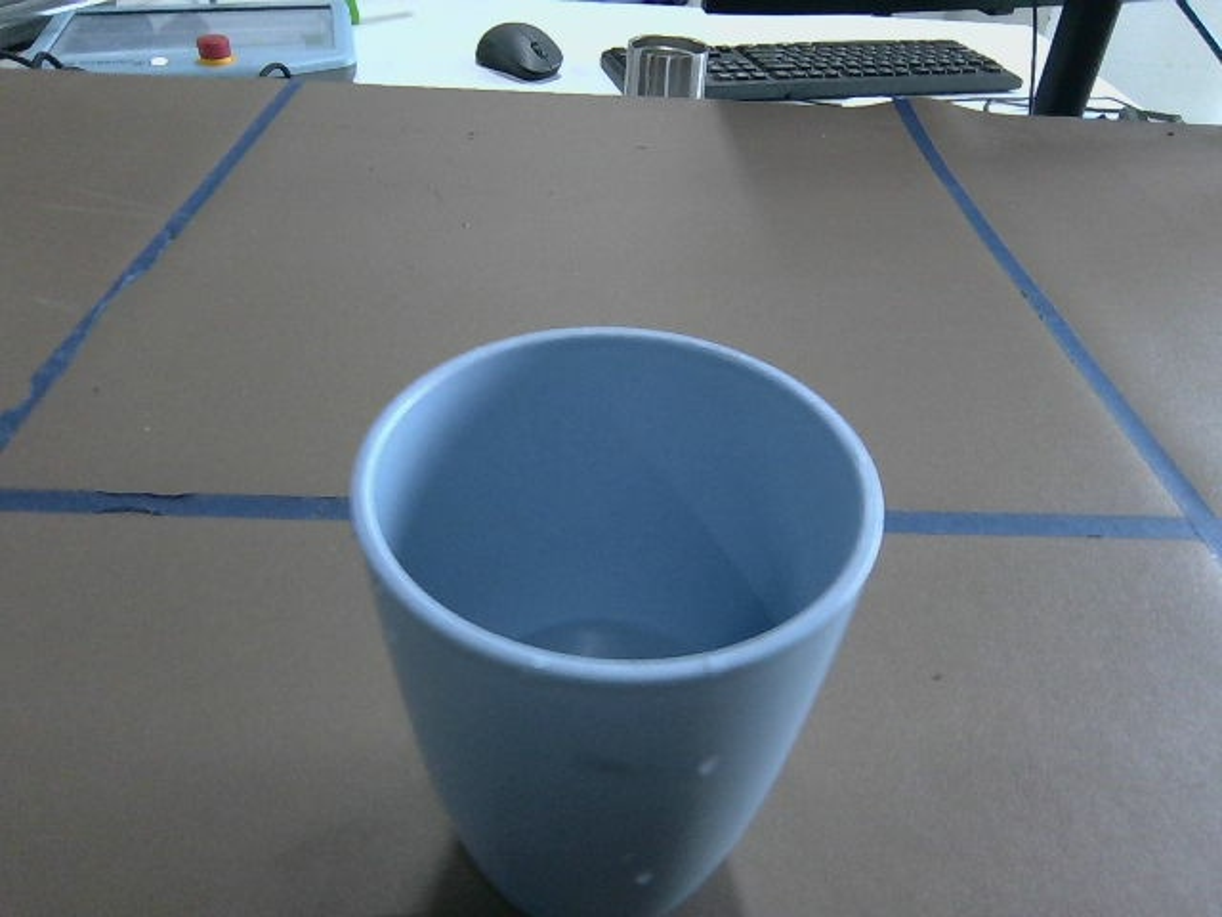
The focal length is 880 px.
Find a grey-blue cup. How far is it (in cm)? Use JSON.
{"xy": [617, 524], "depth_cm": 18.6}
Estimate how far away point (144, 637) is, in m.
0.235
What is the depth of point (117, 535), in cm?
26.3
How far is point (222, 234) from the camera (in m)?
0.413
